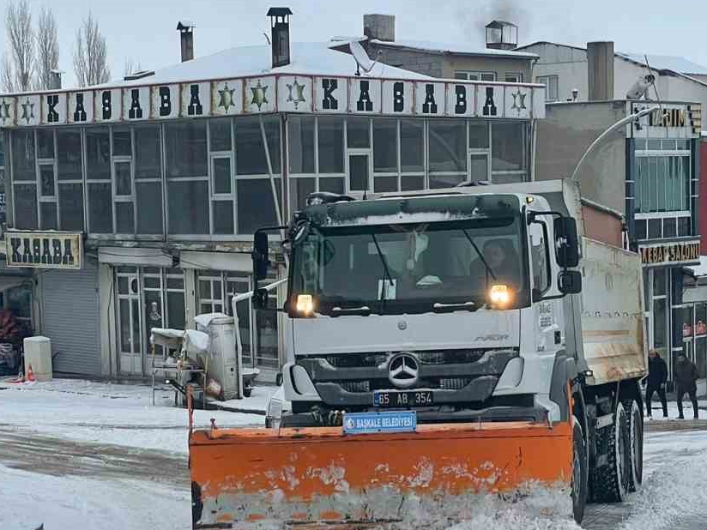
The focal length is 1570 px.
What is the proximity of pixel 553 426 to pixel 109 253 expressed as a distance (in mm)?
30126

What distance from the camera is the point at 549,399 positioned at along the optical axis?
538 inches

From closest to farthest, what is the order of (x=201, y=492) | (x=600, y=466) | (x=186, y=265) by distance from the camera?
(x=201, y=492)
(x=600, y=466)
(x=186, y=265)

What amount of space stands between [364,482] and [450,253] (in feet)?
7.43

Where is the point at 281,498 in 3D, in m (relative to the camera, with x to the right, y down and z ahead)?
(-0.60, 1.94, 12.92)

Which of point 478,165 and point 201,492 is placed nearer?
point 201,492

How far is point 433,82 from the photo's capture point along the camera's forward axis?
129 ft

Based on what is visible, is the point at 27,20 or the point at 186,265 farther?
the point at 27,20

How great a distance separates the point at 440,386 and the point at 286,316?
1619mm

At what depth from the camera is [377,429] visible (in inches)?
507

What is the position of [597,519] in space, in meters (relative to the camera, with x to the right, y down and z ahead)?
(2.48, 2.58, 15.75)

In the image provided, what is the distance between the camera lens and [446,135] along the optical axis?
133 ft

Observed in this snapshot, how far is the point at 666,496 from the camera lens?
17694mm

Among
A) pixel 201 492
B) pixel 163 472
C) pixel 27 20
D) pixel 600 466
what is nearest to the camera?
pixel 201 492

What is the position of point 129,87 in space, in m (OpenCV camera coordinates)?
(-5.66, -4.50, 40.00)

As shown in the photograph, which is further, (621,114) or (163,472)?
(621,114)

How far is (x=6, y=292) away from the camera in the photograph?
45.7 metres

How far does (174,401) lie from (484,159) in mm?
11267

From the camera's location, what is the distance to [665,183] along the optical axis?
151ft

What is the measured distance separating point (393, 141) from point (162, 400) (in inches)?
344

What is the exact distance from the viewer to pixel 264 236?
45.7 feet

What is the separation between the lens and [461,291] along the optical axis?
13665mm

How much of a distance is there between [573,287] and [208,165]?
25.7 metres
